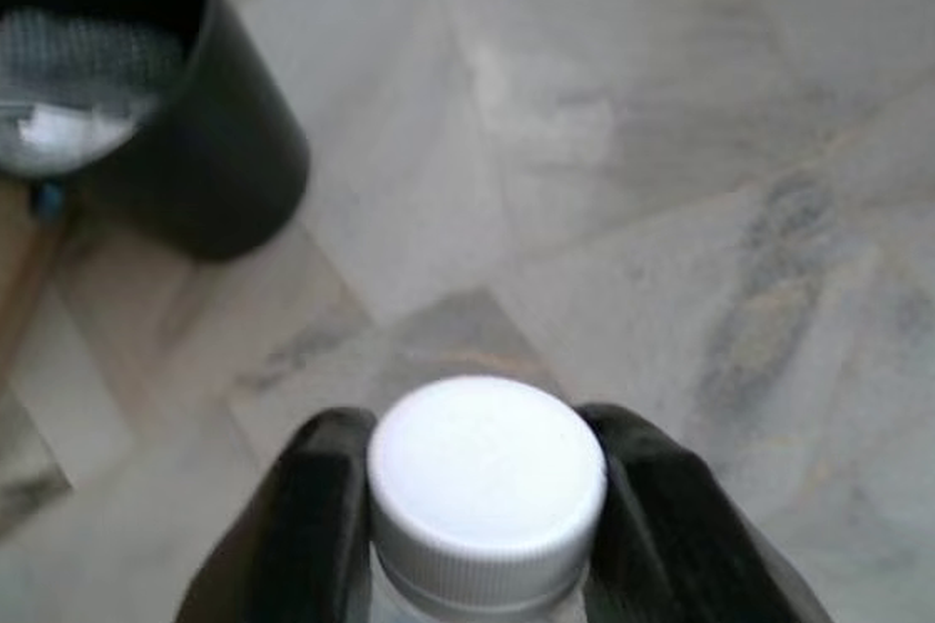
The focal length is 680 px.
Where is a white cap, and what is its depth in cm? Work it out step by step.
Location: (485, 468)
Edges: (375, 501), (601, 501)
Span in pixels = 601 - 375 = 226 px
Actual span ~ 2.5 cm
Depth = focal length * actual span / span in pixels = 680 * 2.5 / 226 = 7.5 cm
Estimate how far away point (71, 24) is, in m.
0.754
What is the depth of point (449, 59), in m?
0.844
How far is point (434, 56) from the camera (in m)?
0.850
